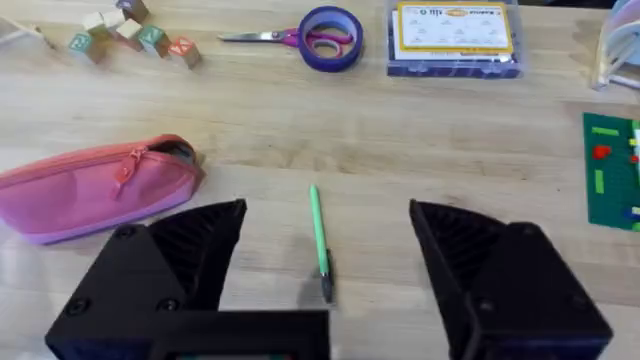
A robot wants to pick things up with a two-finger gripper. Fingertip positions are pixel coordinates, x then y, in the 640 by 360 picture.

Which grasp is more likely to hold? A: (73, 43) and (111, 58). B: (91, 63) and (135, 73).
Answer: A

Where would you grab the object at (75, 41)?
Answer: [[82, 67], [105, 41]]

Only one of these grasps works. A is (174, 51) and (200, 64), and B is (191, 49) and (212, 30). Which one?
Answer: A

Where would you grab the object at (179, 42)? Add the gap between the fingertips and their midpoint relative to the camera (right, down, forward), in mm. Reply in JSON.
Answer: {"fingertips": [[165, 61], [208, 56]], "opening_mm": 66, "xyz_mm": [-210, -178, 560]}

